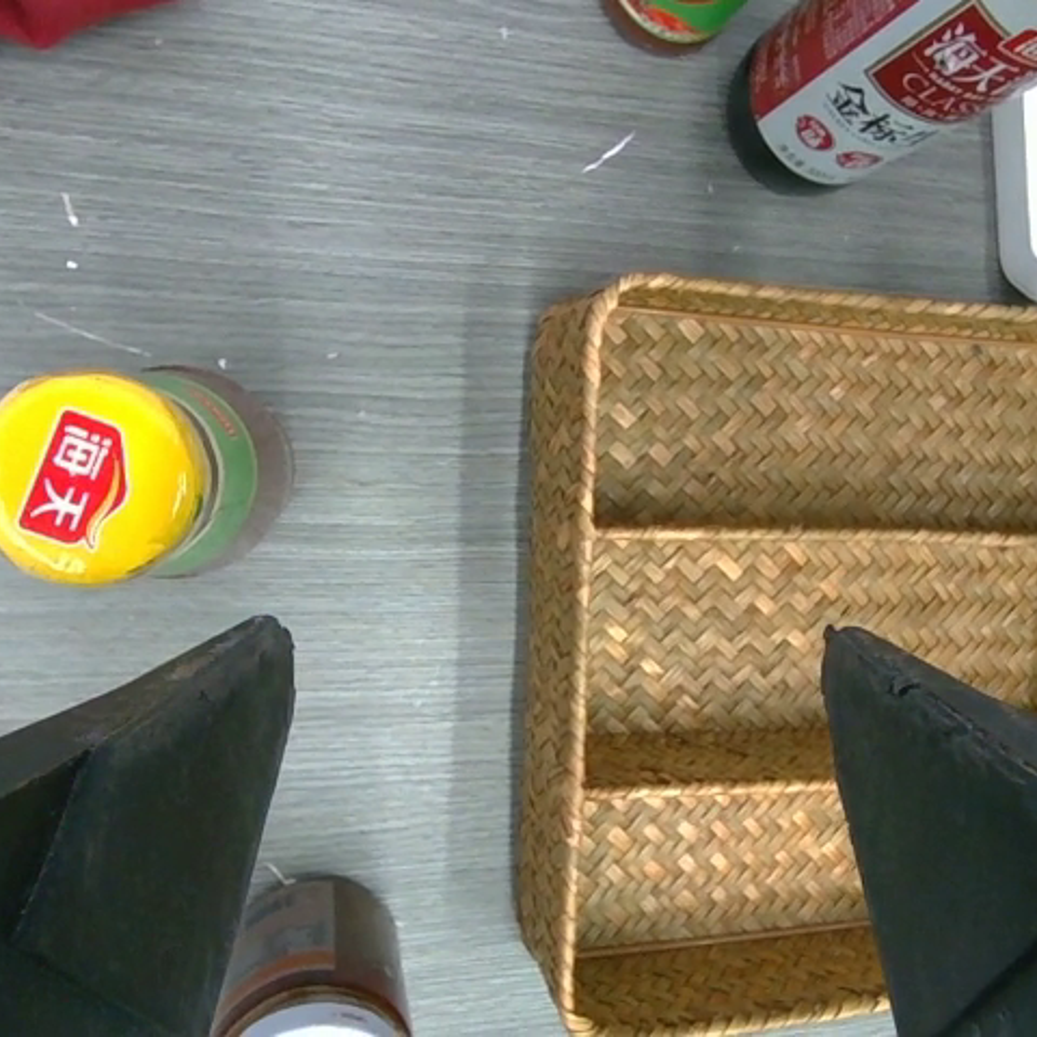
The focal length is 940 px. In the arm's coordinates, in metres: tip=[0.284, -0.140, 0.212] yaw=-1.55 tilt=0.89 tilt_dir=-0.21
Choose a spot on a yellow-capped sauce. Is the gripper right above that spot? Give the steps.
Yellow-capped sauce: pixel (87, 476)
Where the gripper would land: (411, 564)
Error right in the picture ~ -0.069 m
Error up in the picture ~ 0.024 m
Picture right, in the arm's axes = (cos(yaw), sin(yaw)) = (cos(-1.55), sin(-1.55)) = (0.021, -1.000)
Picture up, in the arm's axes = (-sin(yaw), cos(yaw)) = (1.000, 0.021)
Move = error right * picture right + error up * picture up = -0.069 * (0.021, -1.000) + 0.024 * (1.000, 0.021) = (0.023, 0.070) m
Goal = tip + move = (0.284, -0.140) + (0.023, 0.070) = (0.307, -0.070) m
Length of the move = sqrt(0.023**2 + 0.070**2) = 0.074 m
Lined up (within 0.02 m)? 0.074 >= 0.02, so no
